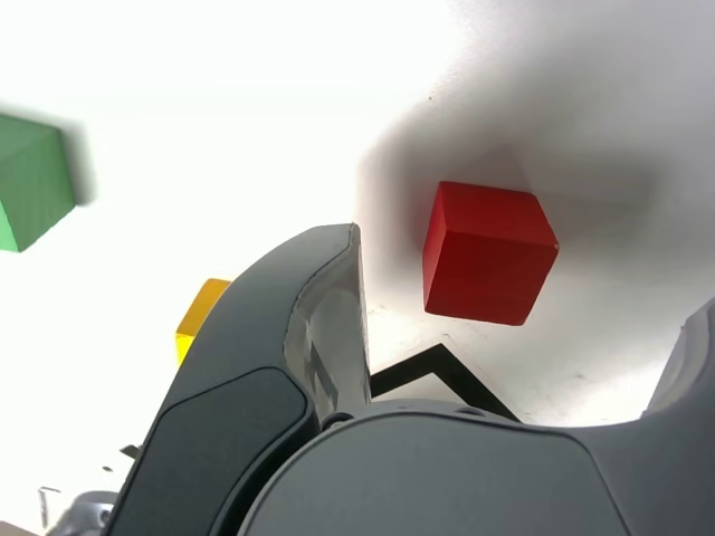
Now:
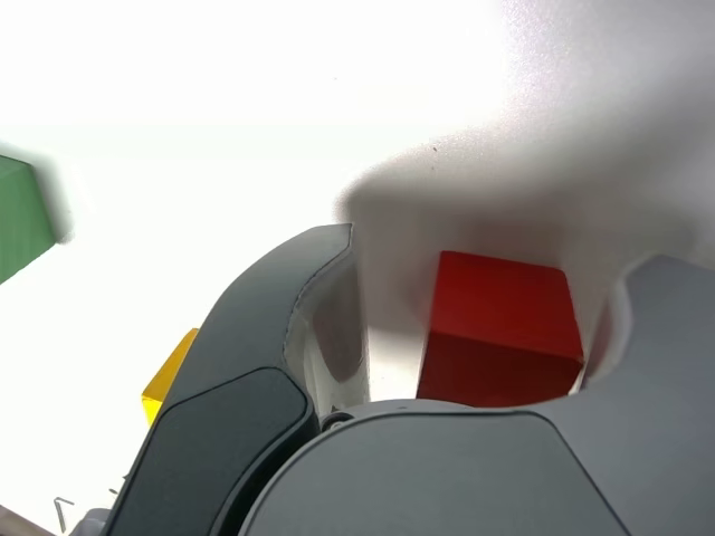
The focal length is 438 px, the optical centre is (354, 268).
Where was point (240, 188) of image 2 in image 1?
[265, 140]
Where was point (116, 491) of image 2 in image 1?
[113, 469]
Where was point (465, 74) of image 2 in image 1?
[456, 35]
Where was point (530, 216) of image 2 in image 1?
[505, 149]
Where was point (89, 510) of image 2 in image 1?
[79, 495]
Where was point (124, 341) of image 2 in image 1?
[138, 301]
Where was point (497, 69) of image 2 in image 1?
[481, 31]
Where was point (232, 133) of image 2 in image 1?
[261, 90]
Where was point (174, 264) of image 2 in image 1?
[196, 217]
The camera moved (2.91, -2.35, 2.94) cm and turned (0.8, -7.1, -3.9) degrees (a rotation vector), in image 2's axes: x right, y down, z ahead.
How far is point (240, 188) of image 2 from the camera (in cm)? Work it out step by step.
Match in image 1: (265, 140)
Lens distortion: small
With the camera's turn undone = (265, 140) rotated by (-0.8, 7.1, 3.9) degrees = (329, 145)
Disparity in x = 329 - 240 = 89 px
Pixels from centre = 329 - 354 = -25 px
Depth = (focal length * move right - pixels from centre * move ahead) / disparity = (438 * 2.91 - (-25) * 2.94) / 89 = (1274.58 - (-73.5)) / 89 = 1348.08 / 89 = 15.1 cm
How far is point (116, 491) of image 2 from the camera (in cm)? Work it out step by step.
Match in image 1: (113, 469)
Lens distortion: small
With the camera's turn undone = (113, 469) rotated by (-0.8, 7.1, 3.9) degrees = (166, 450)
Disparity in x = 166 - 116 = 50 px
Pixels from centre = 166 - 354 = -188 px
Depth = (focal length * move right - pixels from centre * move ahead) / disparity = (438 * 2.91 - (-188) * 2.94) / 50 = (1274.58 - (-552.72)) / 50 = 1827.3 / 50 = 36.5 cm
